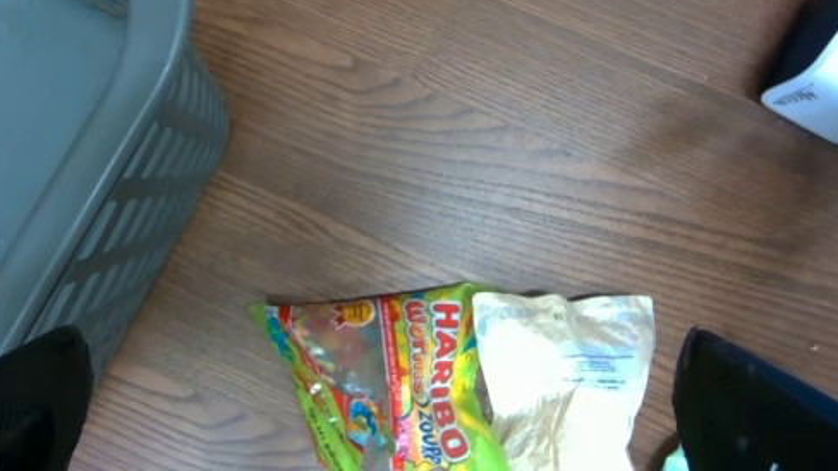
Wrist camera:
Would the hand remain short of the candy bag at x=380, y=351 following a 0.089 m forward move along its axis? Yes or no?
yes
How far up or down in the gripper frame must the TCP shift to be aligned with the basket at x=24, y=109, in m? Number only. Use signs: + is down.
0.077
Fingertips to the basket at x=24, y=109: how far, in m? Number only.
0.434
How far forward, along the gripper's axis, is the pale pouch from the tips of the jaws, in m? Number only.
0.217
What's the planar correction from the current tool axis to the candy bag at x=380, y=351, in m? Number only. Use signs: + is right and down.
(0.002, 0.217)
